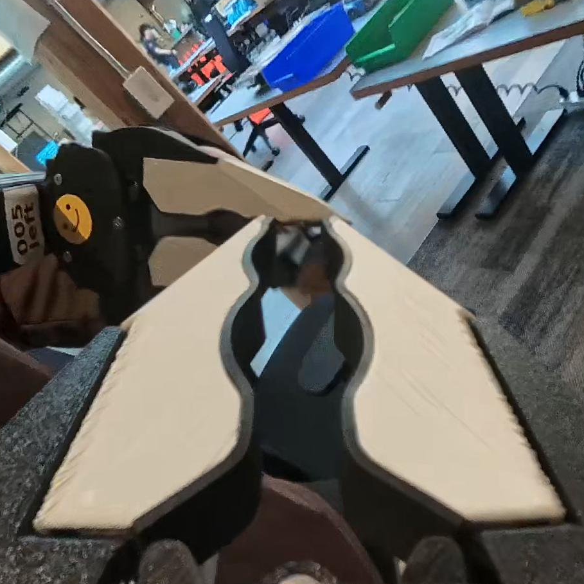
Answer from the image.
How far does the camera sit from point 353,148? Approx. 310.7 cm
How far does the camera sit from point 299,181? Approx. 338.8 cm
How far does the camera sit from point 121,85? Approx. 131.0 cm
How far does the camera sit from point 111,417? Approx. 7.8 cm
